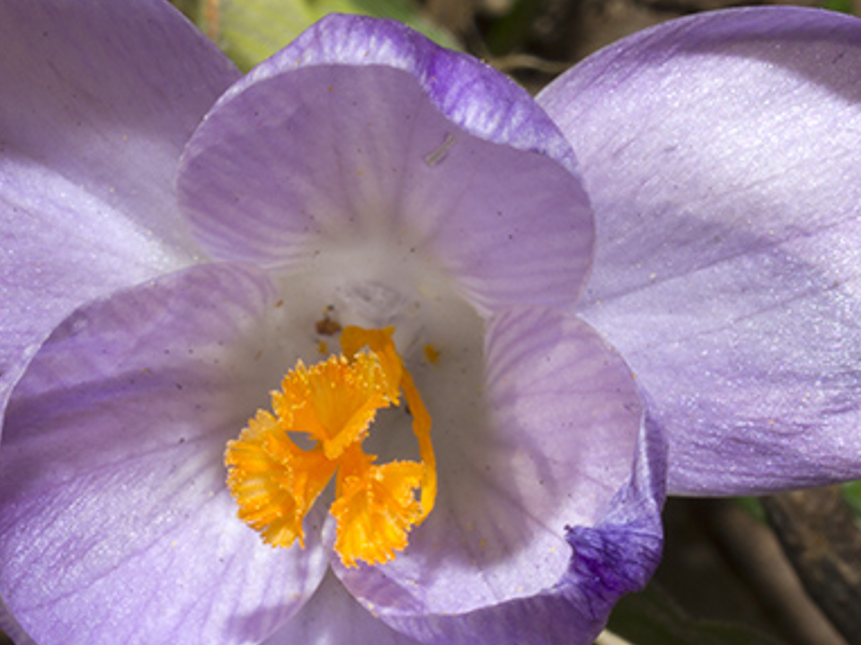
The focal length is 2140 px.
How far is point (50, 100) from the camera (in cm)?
9.2
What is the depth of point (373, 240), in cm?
9.6
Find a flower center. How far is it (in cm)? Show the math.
Pixel: (334, 452)
Opposite edges: (296, 544), (382, 330)
Size in the image = √((382 - 296)² + (544 - 330)²) = 231 px
Physical size ≈ 1.0 cm
Distance from the camera = focal length × physical size / size in the image = 2140 × 1.0 / 231 = 9.3 cm
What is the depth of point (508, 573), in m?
0.095
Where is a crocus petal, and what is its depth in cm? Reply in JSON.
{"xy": [817, 244], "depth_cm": 9.2}
